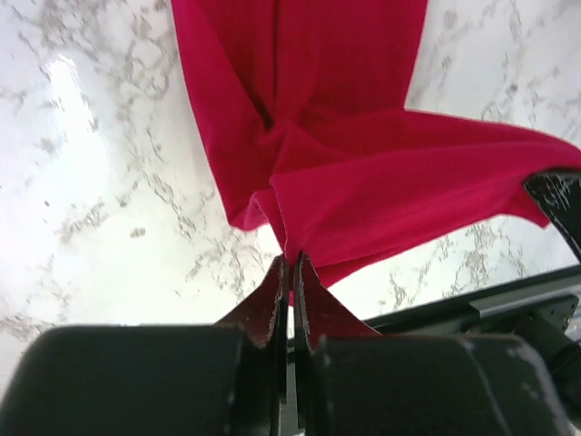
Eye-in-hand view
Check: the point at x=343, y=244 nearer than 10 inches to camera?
Yes.
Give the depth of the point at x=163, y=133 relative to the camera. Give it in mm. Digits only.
237
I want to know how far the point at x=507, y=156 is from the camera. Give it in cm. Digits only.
16.4
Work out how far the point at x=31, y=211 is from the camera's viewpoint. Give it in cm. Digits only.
22.9
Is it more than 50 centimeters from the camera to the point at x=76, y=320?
No.
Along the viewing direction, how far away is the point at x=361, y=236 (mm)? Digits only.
154
